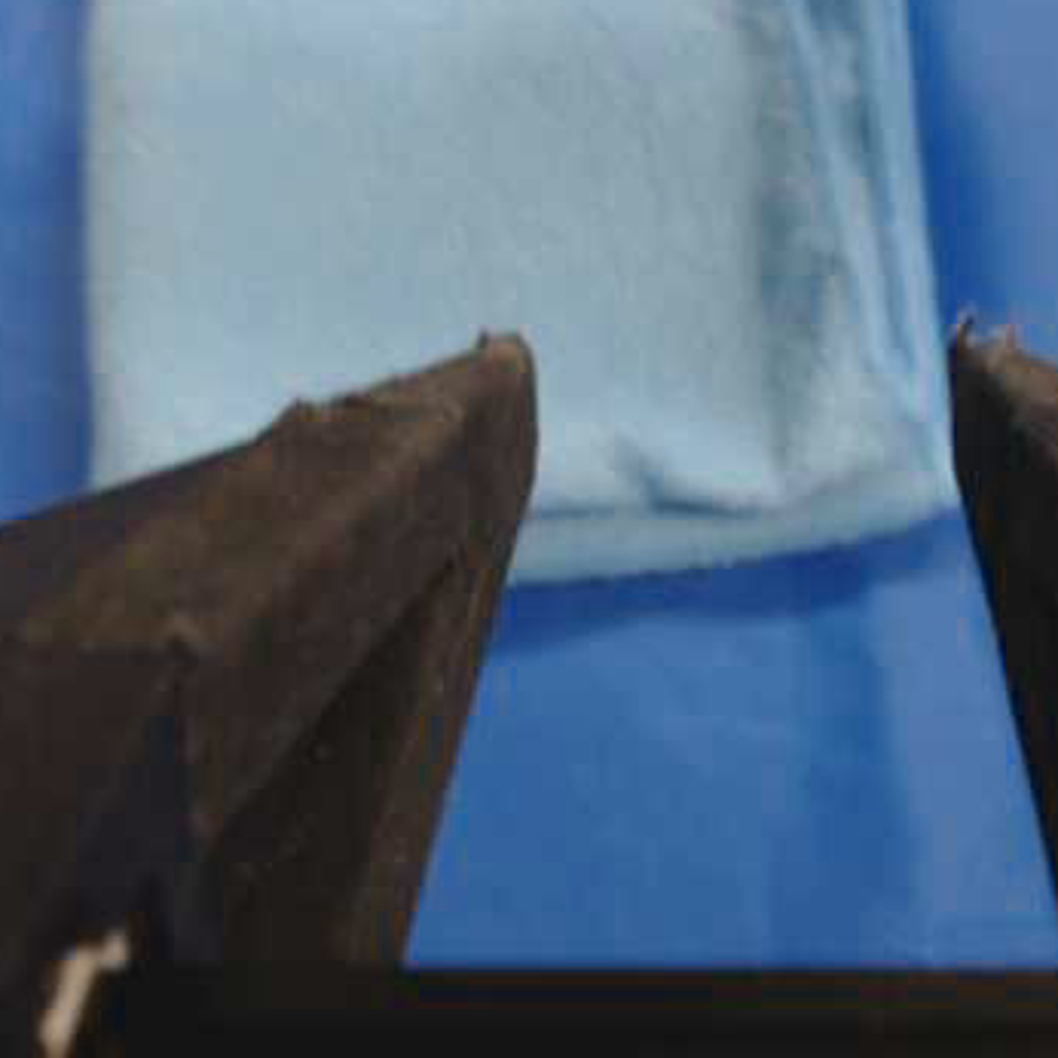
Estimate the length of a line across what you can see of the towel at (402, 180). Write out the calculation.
True size ≈ 15.2 cm
Edges: (88, 212), (913, 129)
Size in pixels = √((913 − 88)² + (212 − 129)²) = 829 px
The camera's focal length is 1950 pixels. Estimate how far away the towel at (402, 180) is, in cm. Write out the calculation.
Depth = focal length × true size ÷ size in pixels = 1950 × 15.2 ÷ 829 = 35.8 cm
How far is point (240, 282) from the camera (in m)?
0.35
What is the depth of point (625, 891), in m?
0.30
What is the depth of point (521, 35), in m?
0.37
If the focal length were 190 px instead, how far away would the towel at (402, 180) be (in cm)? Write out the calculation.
Depth = focal length × true size ÷ size in pixels = 190 × 15.2 ÷ 829 = 3.5 cm
